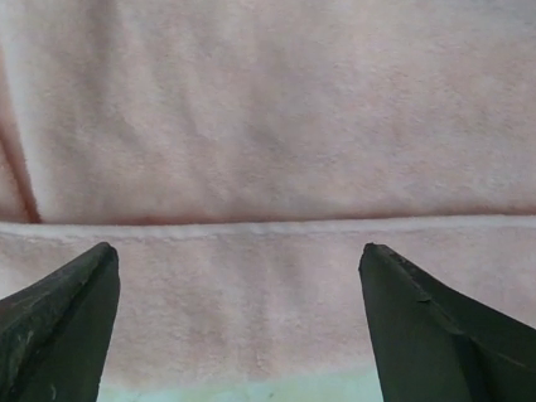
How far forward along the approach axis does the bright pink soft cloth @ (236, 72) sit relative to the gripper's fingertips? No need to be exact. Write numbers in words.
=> Twelve centimetres.
